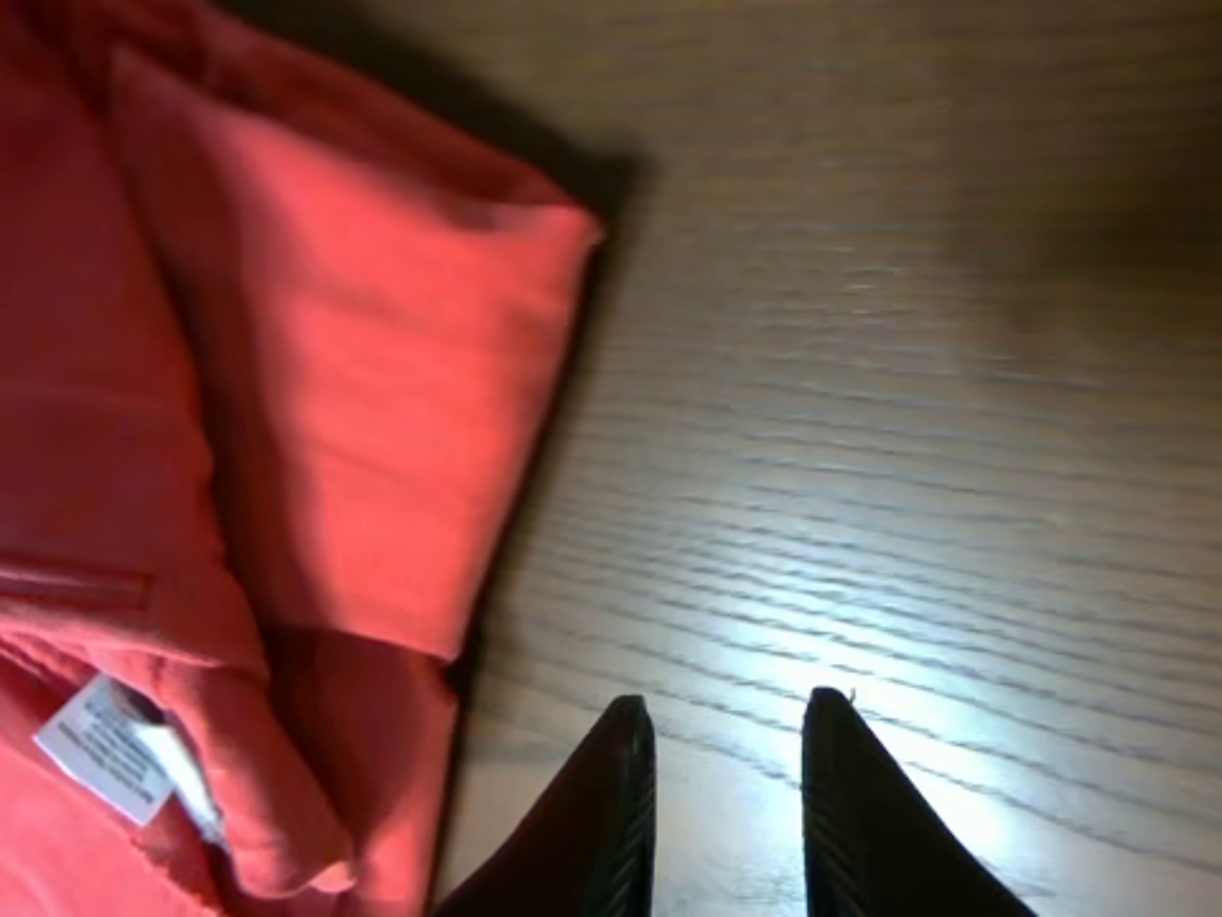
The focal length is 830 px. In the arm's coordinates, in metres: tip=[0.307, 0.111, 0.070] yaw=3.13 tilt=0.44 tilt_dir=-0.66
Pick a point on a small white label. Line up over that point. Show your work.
Small white label: pixel (87, 739)
Spot straight below the gripper: (867, 561)
Offset right in the image ~ -0.169 m
Offset up in the image ~ -0.047 m
Image right, in the arm's axes = (cos(yaw), sin(yaw)) = (cos(3.13), sin(3.13)) = (-1.000, 0.012)
Image up, in the arm's axes = (-sin(yaw), cos(yaw)) = (-0.012, -1.000)
Move = offset right * image right + offset up * image up = -0.169 * (-1.000, 0.012) + (-0.047) * (-0.012, -1.000) = (0.170, 0.045) m
New position = tip + move = (0.307, 0.111) + (0.170, 0.045) = (0.477, 0.156) m
Distance to move = sqrt(0.170**2 + 0.045**2) = 0.176 m
Lined up to begin with (within 0.02 m)? 0.176 >= 0.02, so no
